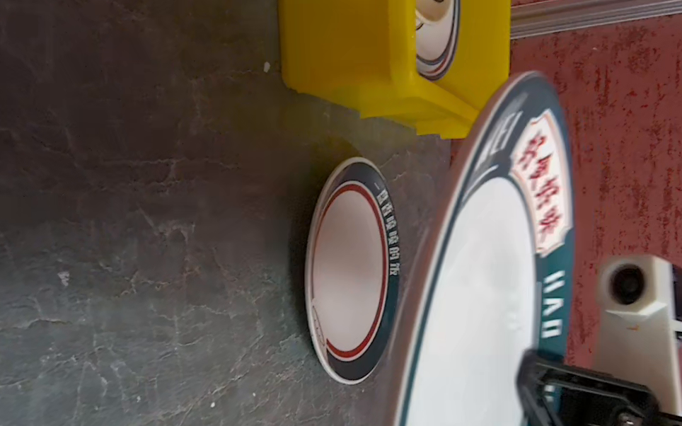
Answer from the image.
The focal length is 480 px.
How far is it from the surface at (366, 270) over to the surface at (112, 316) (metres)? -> Roughly 0.260 metres in a straight line.
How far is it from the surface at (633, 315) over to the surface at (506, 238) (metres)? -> Roughly 0.135 metres in a straight line.
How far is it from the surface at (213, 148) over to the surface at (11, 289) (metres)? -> Roughly 0.124 metres in a straight line.
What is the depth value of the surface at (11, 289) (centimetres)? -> I'd estimate 18.5 centimetres.
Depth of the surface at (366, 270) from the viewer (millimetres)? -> About 446 millimetres.
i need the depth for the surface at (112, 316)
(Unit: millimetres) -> Somewhere near 220 millimetres.
